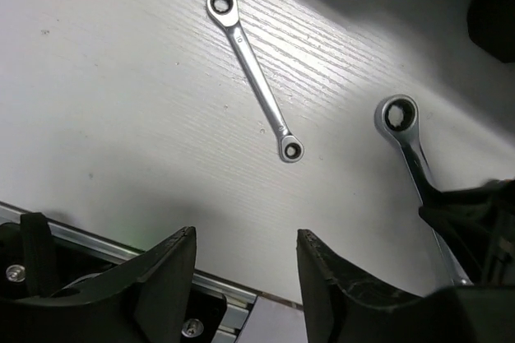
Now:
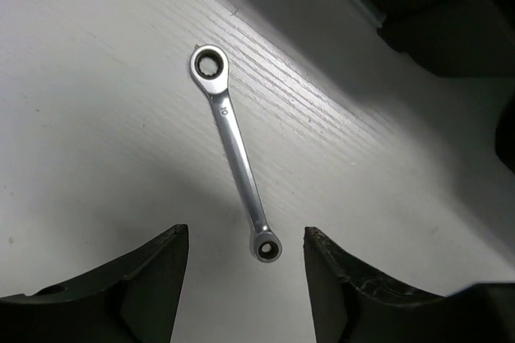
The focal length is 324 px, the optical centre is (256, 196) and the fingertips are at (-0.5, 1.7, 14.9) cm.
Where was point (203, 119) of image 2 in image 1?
[223, 49]
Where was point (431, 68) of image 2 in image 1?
out of view
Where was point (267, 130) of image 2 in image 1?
[275, 52]
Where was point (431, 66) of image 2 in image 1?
out of view
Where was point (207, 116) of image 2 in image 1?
[226, 45]
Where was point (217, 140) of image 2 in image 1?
[237, 64]
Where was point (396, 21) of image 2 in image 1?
out of view
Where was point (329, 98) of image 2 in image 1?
[321, 15]
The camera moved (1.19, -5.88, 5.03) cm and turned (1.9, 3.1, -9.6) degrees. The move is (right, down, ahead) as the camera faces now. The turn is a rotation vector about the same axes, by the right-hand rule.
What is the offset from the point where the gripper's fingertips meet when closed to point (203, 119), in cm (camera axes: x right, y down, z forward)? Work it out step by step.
In image 1: (223, 49)
Lens distortion: small
With the camera's turn undone = (223, 49) rotated by (-1.9, -3.1, 9.6) degrees = (230, 56)
Disparity in y = 56 − 119 = -63 px
Pixels from centre = 56 − 196 = -140 px
Depth = (focal length × move down − pixels from centre × move ahead) ÷ disparity = (324 × (-5.88) − (-140) × 5.03) ÷ (-63) = (-1905.12 − (-704.2)) ÷ (-63) = -1200.92 ÷ (-63) = 19.1 cm
Right of the camera = (x − centre x) × depth ÷ focal length = (203 − 256) × 19.1 ÷ 324 = -3.1 cm
Down from the camera = (y − centre y) × depth ÷ focal length = (119 − 196) × 19.1 ÷ 324 = -4.5 cm
From the fingertips = (right, down, depth) − fingertips = (-3.1, -4.5, 19.1) − (-0.5, 1.7, 14.9) = (-2.6, -6.2, 4.2) cm
Would the fingertips close on that exact spot? no
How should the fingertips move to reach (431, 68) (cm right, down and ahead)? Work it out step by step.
In image 1: out of view, so can't triangulate
Depth by eye ≈ 18.0 cm
Right of the camera ≈ 9.9 cm
Down from the camera ≈ -7.2 cm
From the fingertips = (right, down, depth) − fingertips = (9.9, -7.2, 18.0) − (-0.5, 1.7, 14.9) = (10.4, -8.9, 3.1) cm
Would the fingertips close on that exact spot? no
